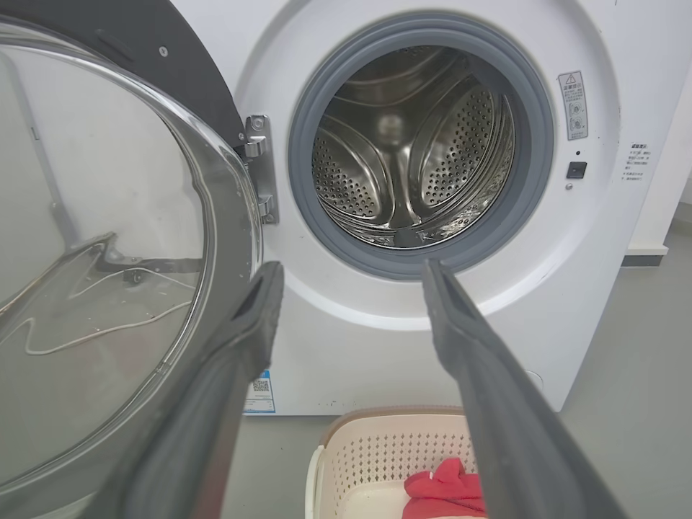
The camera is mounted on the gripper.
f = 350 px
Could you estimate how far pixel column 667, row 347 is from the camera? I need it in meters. Looks like 0.820m.
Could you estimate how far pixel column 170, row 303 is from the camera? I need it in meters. Looks like 0.338m.
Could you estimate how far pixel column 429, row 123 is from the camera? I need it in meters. Looks like 0.767m.
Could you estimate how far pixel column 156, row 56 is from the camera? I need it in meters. Looks like 0.277m.
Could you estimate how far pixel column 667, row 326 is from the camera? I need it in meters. Looks like 0.887m.
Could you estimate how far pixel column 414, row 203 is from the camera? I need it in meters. Looks like 0.849m.
